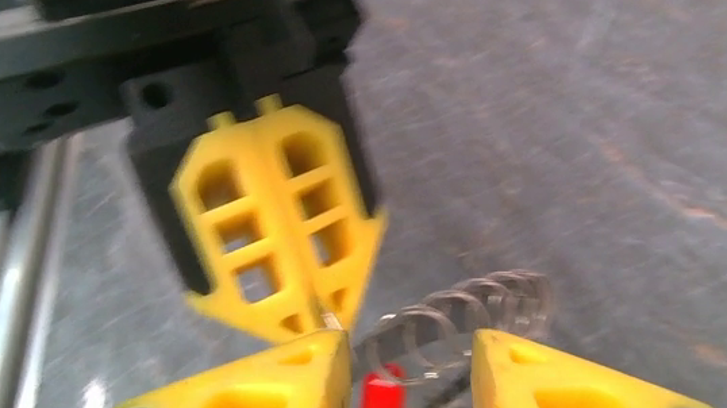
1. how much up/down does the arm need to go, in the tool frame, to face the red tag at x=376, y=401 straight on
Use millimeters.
Down: 158 millimeters.
